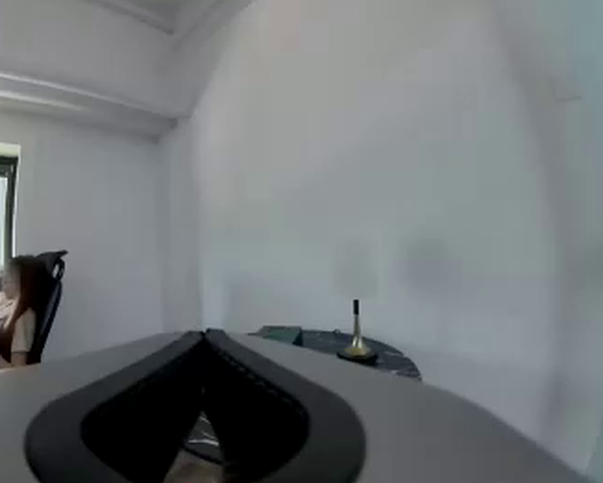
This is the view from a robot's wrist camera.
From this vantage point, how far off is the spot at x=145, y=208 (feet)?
The depth is 6 feet.
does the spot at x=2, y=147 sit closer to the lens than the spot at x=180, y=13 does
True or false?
true
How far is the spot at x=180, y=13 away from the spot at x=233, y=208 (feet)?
Approximately 6 feet.
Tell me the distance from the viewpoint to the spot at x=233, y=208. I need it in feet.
Roughly 5 feet from the viewpoint.
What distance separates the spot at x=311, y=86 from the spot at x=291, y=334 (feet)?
About 3 feet.
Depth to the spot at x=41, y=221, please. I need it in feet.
I'd say 4 feet.
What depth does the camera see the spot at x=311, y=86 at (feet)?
4 feet or so.
